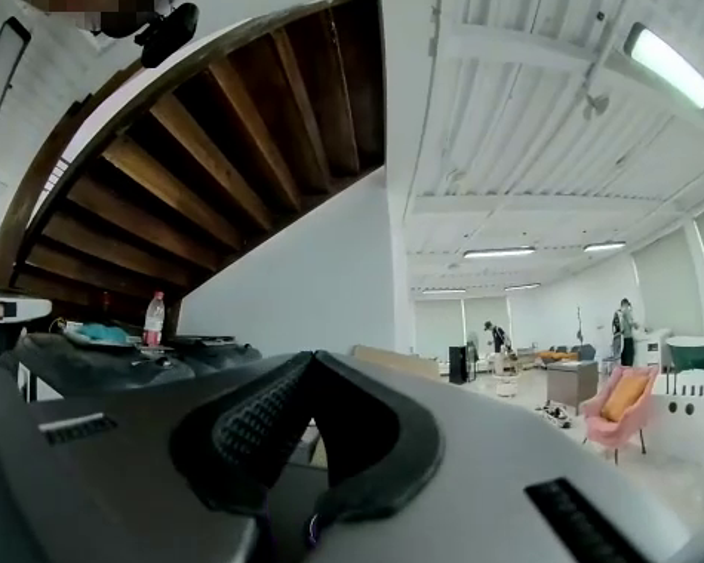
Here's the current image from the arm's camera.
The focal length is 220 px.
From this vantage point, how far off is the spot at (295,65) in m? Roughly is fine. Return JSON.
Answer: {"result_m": 0.7}
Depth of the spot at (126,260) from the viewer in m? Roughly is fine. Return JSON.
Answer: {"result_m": 0.9}
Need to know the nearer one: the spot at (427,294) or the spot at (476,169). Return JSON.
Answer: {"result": "spot at (476,169)"}
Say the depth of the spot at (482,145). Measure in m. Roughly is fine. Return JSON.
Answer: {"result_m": 1.6}
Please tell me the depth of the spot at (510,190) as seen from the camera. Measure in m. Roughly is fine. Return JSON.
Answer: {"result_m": 2.2}
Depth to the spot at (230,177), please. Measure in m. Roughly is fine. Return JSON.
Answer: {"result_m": 1.0}
